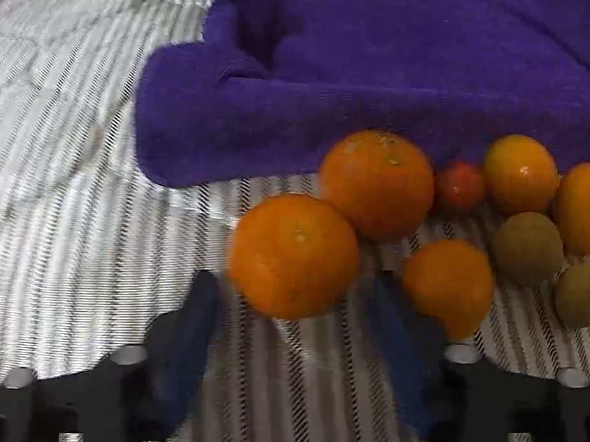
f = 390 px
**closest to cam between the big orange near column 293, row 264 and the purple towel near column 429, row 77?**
The big orange

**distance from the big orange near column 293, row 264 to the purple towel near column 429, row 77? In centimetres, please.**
13.5 centimetres

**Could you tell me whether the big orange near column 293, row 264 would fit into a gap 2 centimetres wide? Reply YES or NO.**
NO

